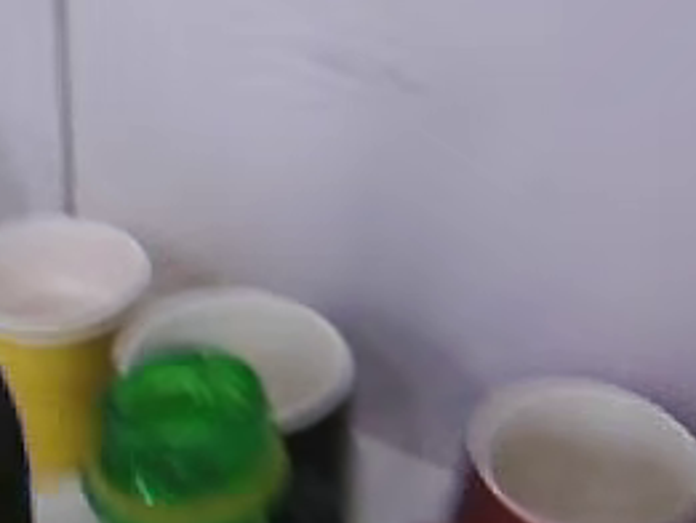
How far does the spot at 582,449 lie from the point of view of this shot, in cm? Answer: ~46.1 centimetres
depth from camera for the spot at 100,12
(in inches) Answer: ~20.9 inches
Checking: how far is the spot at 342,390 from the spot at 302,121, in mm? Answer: ~115 millimetres
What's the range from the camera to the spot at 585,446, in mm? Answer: ~461 millimetres
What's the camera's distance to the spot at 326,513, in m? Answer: ~0.413 metres
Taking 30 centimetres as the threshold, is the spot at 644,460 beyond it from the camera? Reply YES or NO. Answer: YES
